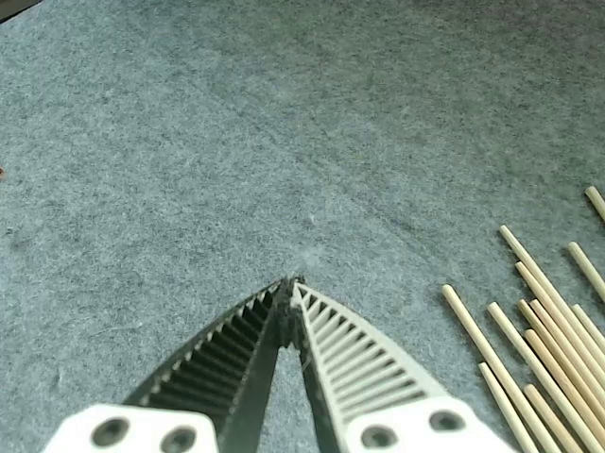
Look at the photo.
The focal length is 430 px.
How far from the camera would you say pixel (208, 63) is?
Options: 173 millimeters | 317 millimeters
317 millimeters
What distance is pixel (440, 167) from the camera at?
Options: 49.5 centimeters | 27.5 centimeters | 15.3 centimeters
27.5 centimeters
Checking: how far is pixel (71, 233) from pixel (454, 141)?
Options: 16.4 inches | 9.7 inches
9.7 inches
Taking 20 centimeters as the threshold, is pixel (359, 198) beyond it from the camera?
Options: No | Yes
Yes
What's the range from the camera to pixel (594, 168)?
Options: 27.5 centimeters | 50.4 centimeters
27.5 centimeters
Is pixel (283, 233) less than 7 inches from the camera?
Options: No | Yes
No
